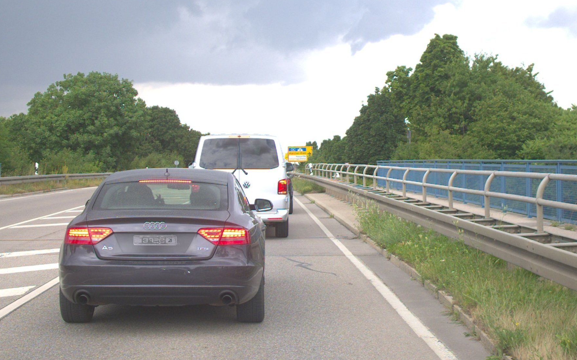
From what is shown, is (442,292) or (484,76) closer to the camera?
(442,292)

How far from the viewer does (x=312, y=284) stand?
1326 centimetres

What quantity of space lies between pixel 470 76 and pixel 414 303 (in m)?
41.3

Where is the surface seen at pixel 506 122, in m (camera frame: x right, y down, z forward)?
(9.55, -2.52, 48.89)

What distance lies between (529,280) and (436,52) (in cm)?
4526

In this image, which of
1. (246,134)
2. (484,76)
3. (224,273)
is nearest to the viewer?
(224,273)

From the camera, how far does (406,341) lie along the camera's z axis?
366 inches

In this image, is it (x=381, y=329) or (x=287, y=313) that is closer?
(x=381, y=329)

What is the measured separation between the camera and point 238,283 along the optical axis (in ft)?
30.0

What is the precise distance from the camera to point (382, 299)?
11.9m

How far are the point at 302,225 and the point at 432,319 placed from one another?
14255 mm

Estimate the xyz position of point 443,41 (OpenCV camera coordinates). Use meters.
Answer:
(7.69, -6.85, 55.44)

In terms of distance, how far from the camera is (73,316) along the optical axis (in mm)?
9726

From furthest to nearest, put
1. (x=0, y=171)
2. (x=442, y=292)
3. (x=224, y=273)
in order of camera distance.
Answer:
(x=0, y=171) → (x=442, y=292) → (x=224, y=273)

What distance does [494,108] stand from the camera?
5001 cm

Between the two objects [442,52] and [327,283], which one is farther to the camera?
[442,52]

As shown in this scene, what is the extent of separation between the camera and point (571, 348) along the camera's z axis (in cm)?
721

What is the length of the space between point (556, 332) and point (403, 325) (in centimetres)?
228

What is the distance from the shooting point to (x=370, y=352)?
8.70 metres

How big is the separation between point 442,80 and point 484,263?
4253 cm

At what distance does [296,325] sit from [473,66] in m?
43.3

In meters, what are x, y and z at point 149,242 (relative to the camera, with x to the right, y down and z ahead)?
(-1.16, 0.51, 9.24)

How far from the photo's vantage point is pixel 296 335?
951 centimetres
